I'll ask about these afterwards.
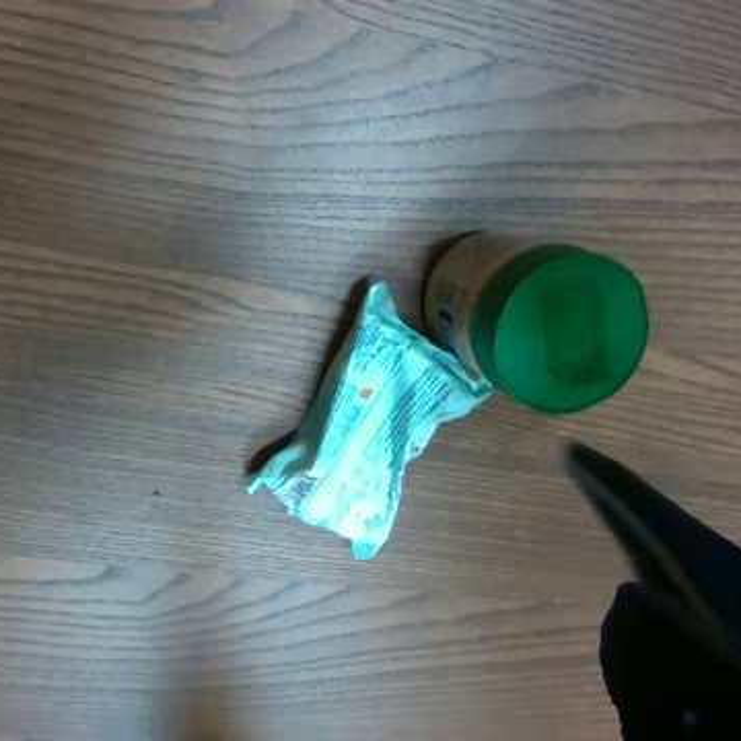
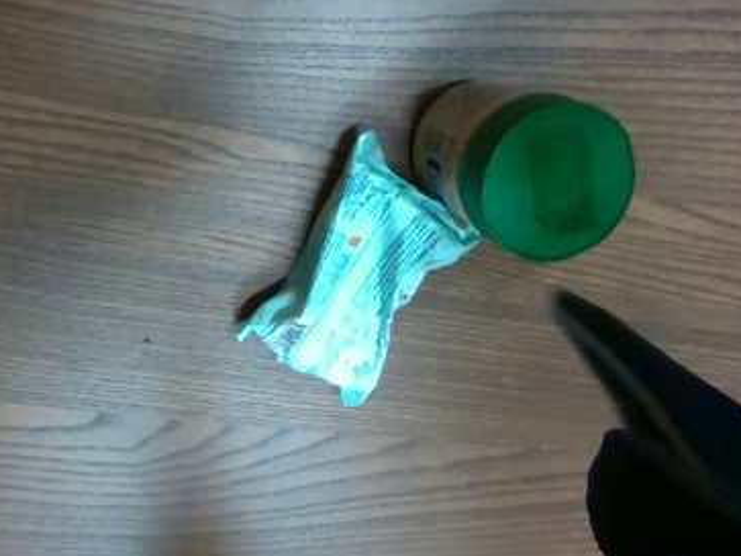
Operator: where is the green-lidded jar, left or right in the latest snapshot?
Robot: Right
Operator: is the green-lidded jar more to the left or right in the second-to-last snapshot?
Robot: Right
